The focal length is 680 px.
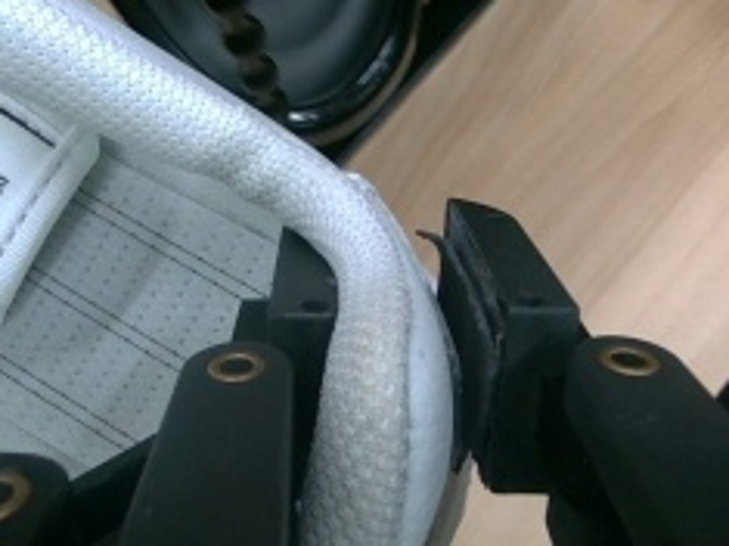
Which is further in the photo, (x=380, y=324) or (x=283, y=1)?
(x=283, y=1)

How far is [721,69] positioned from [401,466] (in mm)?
425

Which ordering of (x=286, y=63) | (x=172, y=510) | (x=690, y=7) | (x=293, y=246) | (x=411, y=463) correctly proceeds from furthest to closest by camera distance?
1. (x=690, y=7)
2. (x=286, y=63)
3. (x=293, y=246)
4. (x=411, y=463)
5. (x=172, y=510)

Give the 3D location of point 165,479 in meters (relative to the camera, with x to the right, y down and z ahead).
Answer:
(-0.018, 0.018, 0.060)

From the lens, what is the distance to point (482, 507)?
0.379 m

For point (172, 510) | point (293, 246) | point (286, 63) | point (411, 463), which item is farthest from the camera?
point (286, 63)

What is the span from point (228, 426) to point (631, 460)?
38 millimetres

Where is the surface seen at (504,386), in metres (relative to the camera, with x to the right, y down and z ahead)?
(0.017, 0.014, 0.085)

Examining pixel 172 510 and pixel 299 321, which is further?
pixel 299 321

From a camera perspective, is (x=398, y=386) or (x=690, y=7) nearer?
(x=398, y=386)

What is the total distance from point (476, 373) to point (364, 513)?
0.082 ft

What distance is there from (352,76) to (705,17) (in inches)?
9.90

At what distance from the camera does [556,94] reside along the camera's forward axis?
0.416m

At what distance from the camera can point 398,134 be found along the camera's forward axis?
415mm

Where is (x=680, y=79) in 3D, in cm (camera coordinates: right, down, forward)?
(19.3, -11.8, 41.4)

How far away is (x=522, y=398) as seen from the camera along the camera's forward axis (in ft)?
0.280

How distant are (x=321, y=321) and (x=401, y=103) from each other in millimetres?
351

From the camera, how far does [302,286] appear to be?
9.2 centimetres

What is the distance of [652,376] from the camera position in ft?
0.244

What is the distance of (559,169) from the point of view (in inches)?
16.07

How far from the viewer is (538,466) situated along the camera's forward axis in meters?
0.088

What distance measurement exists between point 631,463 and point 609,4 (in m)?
0.427

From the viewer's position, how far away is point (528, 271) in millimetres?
92
